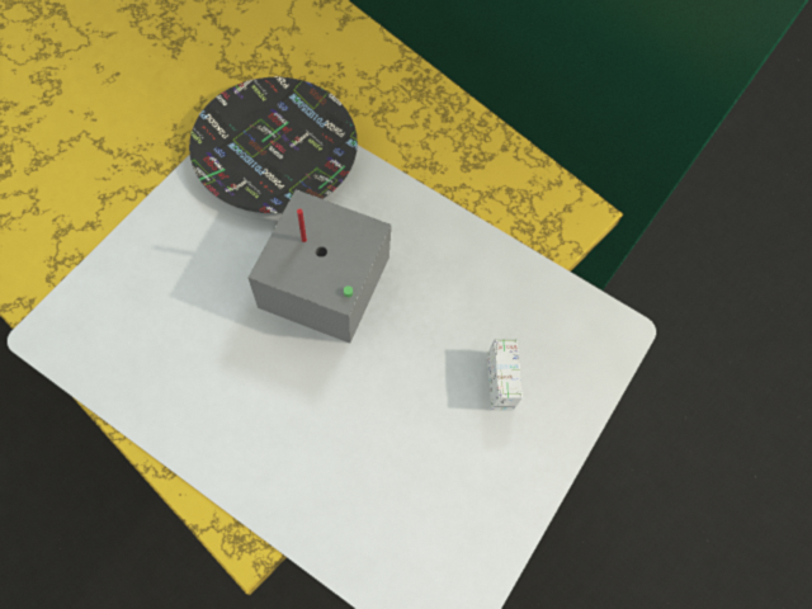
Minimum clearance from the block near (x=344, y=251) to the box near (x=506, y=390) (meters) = 0.148
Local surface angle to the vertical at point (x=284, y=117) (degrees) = 90
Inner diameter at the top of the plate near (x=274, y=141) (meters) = 0.203
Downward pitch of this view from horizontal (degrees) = 65
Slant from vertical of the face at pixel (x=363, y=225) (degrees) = 90
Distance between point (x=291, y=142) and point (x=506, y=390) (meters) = 0.420
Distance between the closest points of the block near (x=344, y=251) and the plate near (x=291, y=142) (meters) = 0.011
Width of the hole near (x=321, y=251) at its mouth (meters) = 0.013
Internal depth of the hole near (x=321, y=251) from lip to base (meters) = 0.022
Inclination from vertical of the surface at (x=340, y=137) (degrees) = 67
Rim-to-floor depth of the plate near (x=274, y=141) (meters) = 0.014
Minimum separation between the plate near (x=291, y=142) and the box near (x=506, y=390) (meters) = 0.269
